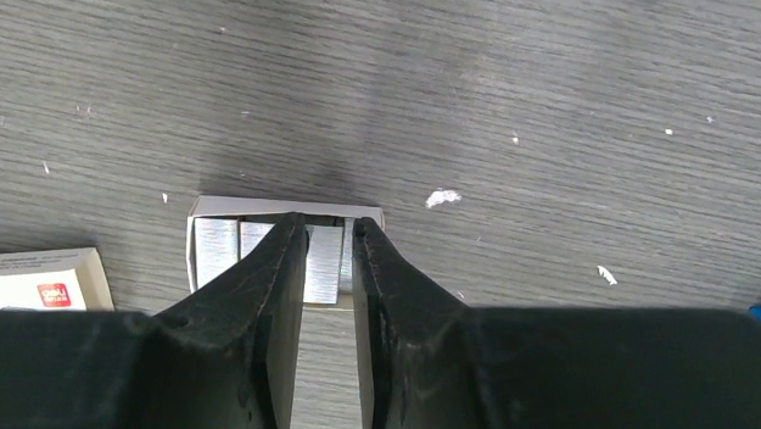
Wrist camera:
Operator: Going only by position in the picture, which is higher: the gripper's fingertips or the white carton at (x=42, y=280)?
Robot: the gripper's fingertips
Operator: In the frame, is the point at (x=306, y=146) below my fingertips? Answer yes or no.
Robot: no
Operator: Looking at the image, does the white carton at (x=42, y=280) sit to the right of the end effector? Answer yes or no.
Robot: no
